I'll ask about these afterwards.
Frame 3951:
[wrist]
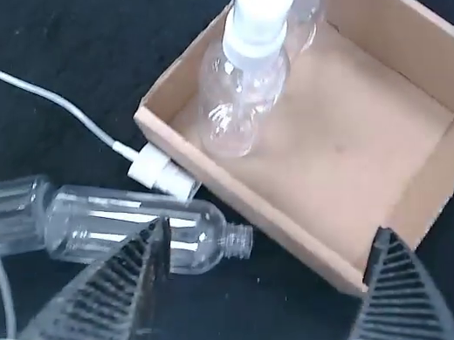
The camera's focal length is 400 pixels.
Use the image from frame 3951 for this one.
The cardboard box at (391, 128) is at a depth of 26.3 cm.
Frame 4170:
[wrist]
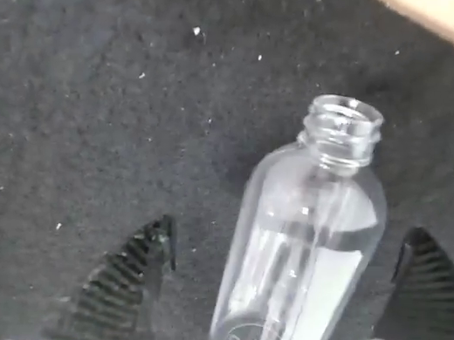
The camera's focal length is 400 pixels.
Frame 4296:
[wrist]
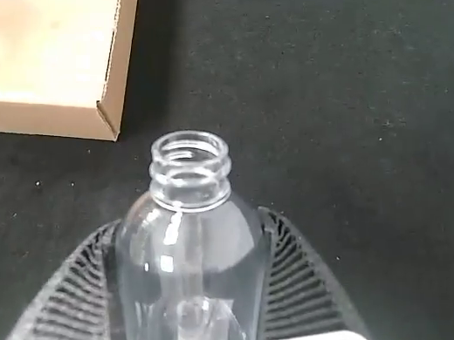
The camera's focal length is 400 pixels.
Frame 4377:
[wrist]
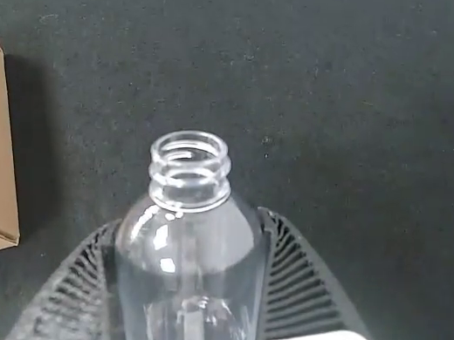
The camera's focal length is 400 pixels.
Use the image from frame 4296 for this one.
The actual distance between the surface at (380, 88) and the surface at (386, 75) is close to 1.0 cm.
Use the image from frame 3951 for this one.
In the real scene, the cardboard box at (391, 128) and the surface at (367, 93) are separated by 2.7 cm, point to point.
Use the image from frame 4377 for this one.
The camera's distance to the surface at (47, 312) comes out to 8.7 cm.
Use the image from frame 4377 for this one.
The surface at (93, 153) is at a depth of 25.4 cm.
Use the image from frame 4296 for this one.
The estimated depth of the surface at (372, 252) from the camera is 22.3 cm.
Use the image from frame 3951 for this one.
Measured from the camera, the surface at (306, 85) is 26.8 cm away.
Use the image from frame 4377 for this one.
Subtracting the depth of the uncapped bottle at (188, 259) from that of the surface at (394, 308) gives 10.3 cm.
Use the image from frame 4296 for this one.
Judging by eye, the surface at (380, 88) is 24.8 cm from the camera.
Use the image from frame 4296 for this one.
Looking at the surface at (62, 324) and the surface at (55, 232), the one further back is the surface at (55, 232).
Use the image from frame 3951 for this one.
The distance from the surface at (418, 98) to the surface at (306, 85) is 7.3 cm.
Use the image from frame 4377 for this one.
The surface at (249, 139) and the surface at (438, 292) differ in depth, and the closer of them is the surface at (438, 292).
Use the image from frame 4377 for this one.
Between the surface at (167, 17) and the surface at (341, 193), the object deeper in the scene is the surface at (167, 17).
